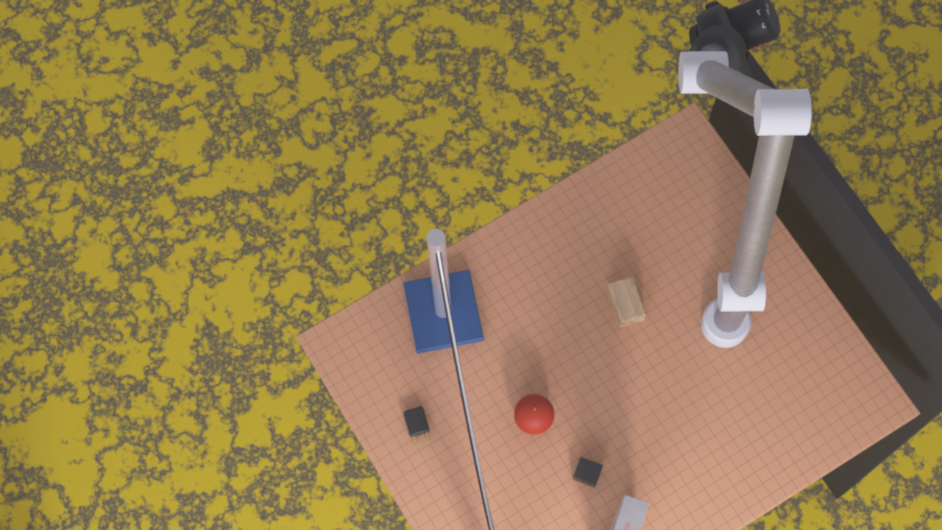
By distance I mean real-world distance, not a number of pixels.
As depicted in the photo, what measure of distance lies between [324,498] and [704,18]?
146.7cm

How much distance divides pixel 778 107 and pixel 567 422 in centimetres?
68.6

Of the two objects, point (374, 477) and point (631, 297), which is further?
point (374, 477)

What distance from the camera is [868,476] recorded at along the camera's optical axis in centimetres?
329.5

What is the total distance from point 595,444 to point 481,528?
0.705ft

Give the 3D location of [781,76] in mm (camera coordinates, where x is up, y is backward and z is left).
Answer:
(423, -3581, -698)

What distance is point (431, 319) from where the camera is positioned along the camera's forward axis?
2468 millimetres

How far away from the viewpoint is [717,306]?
8.032 ft

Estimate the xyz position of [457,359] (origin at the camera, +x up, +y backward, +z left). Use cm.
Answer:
(-13.1, -221.1, 1.9)

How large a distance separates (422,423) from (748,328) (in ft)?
1.703

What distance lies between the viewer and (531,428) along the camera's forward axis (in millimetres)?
2382

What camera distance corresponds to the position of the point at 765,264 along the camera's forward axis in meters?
2.505

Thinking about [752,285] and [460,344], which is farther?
[460,344]

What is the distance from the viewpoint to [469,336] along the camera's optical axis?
245.9 cm

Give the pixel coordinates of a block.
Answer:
[625, 302]

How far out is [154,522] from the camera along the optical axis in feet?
10.774

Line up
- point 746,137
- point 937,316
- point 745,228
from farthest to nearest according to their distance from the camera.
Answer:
point 746,137 > point 937,316 > point 745,228

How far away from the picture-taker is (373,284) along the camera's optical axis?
3439mm
